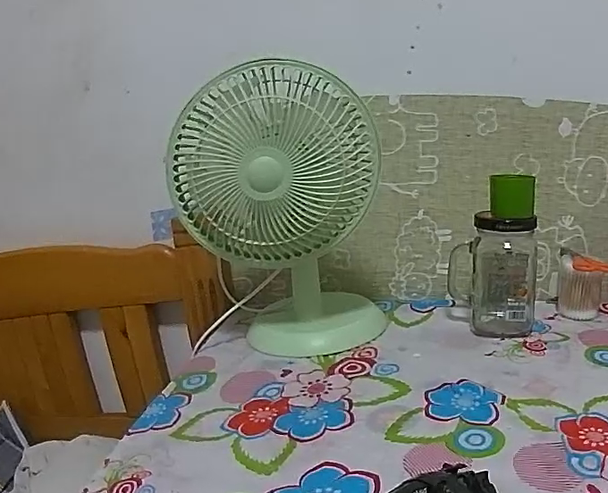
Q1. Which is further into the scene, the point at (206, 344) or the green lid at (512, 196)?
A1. point at (206, 344)

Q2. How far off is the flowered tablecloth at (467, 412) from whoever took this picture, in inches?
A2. 17.8

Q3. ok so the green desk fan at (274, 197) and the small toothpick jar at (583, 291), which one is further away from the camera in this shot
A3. small toothpick jar

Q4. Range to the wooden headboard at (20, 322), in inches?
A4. 35.1

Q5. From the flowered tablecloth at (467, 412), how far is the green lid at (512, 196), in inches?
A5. 9.9

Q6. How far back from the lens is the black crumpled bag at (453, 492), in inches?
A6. 12.0

